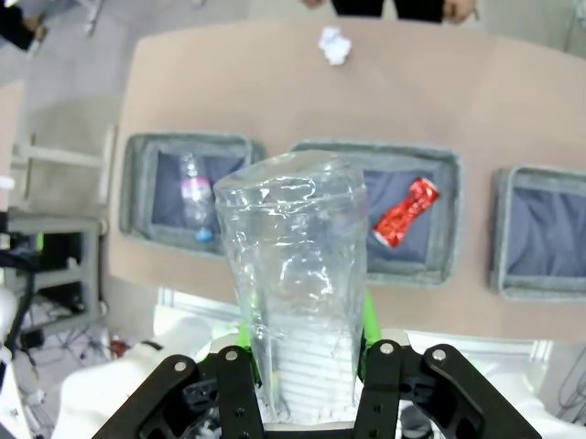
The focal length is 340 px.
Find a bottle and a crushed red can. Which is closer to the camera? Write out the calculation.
Bottle: pixel (196, 187), depth ≈ 62.2 cm
Crushed red can: pixel (391, 229), depth ≈ 53.6 cm
Comparison: 53.6 < 62.2
Closer to the camera: crushed red can
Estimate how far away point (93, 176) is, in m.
1.842
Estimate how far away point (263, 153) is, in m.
0.618
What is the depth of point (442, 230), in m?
0.547
